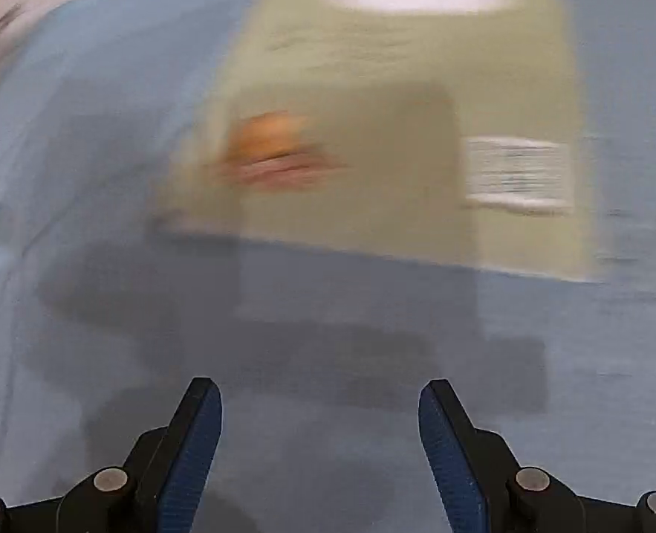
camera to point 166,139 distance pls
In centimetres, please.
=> 18.2 centimetres.
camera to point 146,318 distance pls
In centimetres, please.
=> Around 15.0 centimetres.
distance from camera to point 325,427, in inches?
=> About 4.9 inches from the camera.
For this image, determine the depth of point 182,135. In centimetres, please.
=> Point 182,135 sits about 18.0 centimetres away.
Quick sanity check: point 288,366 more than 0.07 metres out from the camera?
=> Yes.
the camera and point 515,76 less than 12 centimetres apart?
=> No.
